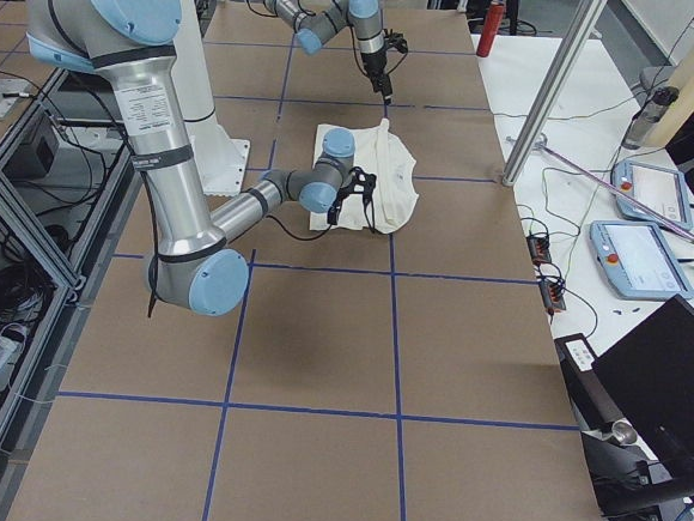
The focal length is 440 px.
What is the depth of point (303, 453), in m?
0.96
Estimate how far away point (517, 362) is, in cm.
108.4
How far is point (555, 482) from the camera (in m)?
0.93
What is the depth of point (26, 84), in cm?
177.5
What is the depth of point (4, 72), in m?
1.86
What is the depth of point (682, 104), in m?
1.57
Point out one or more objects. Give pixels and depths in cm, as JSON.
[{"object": "red cylinder bottle", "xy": [494, 18], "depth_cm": 196.2}, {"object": "black monitor", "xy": [644, 385], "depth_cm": 88.3}, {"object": "aluminium frame rack", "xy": [42, 183], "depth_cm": 245.2}, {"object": "black box under rack", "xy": [32, 158], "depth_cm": 241.4}, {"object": "grey aluminium frame post", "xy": [547, 103], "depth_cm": 118.5}, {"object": "reacher grabber stick", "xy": [542, 144], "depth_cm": 169.2}]
